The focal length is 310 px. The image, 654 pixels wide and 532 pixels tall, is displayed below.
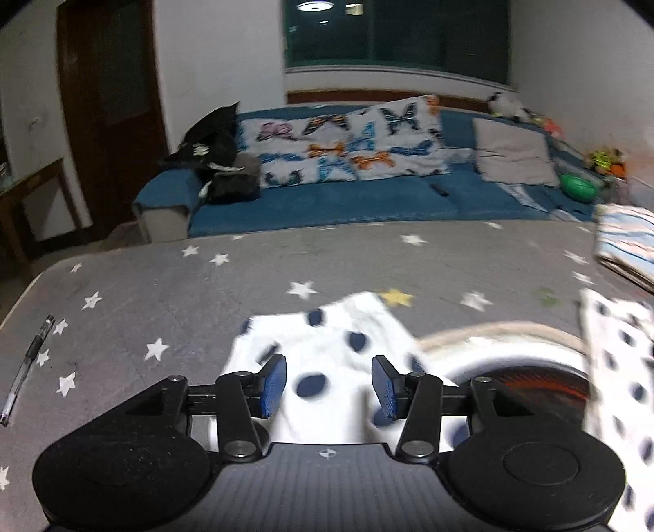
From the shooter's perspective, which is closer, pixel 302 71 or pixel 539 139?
pixel 539 139

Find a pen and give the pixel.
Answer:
(24, 368)

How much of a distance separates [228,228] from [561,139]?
2.31 metres

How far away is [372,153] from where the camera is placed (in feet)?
4.92

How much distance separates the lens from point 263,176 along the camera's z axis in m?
1.40

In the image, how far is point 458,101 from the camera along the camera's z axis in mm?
1820

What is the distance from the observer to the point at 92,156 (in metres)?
1.61

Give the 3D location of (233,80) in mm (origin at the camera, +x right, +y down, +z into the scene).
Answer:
(-577, -1244, 1449)

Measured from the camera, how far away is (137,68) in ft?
4.41

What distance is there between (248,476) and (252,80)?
1960 millimetres

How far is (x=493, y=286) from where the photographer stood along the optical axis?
0.879 feet

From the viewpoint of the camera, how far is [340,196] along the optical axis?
50.08 inches

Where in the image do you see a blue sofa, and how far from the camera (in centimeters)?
(327, 200), 124.4 centimeters

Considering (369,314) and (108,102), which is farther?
(108,102)

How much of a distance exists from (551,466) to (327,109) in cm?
175.7

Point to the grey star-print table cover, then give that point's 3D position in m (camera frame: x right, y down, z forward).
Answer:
[163, 294], at (-0.166, 0.007, 0.275)

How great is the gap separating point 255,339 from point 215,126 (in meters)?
1.61

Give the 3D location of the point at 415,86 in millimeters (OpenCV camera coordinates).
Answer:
(668, -1570, 1928)

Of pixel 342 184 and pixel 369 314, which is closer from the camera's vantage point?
pixel 369 314

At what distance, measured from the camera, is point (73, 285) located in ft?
0.97
